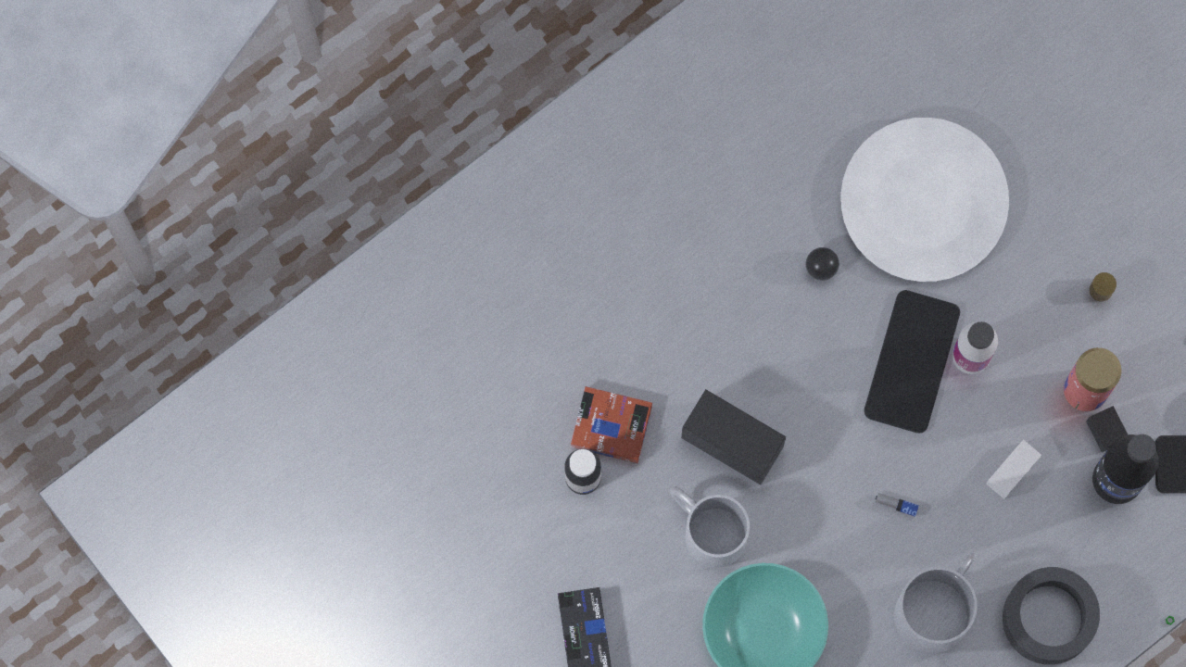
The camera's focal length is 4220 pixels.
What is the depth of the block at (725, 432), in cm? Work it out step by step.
Actual span ≈ 11.2 cm
Edge pixels: (691, 412), (774, 461)
Span in the image = √((774 - 691)² + (461 - 412)²) = 96 px
Depth = focal length × actual span / span in the image = 4220 × 11.2 / 96 = 492.3 cm
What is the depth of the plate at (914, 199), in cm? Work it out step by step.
Actual span ≈ 19.8 cm
Edge pixels: (841, 199), (1008, 199)
Span in the image = 1008 - 841 = 167 px
Depth = focal length × actual span / span in the image = 4220 × 19.8 / 167 = 500.3 cm
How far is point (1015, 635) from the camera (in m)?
4.87
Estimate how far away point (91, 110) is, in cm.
527.7
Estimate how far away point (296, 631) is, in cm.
492.5
